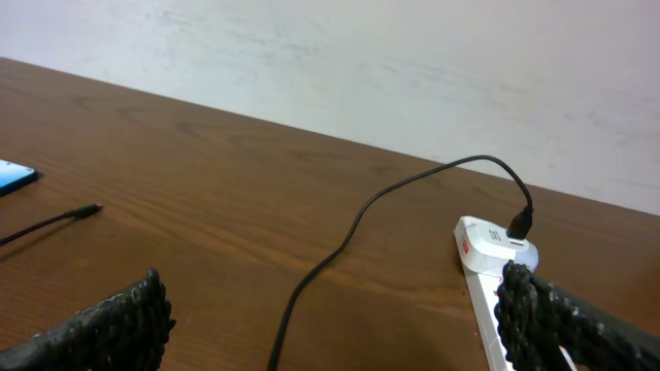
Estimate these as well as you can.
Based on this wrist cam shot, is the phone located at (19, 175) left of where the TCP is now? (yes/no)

yes

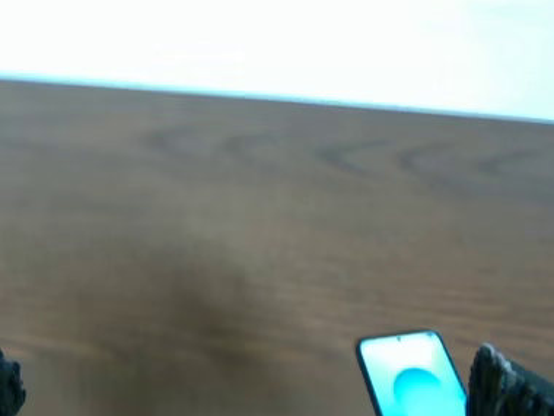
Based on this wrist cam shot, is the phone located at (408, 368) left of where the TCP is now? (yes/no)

no

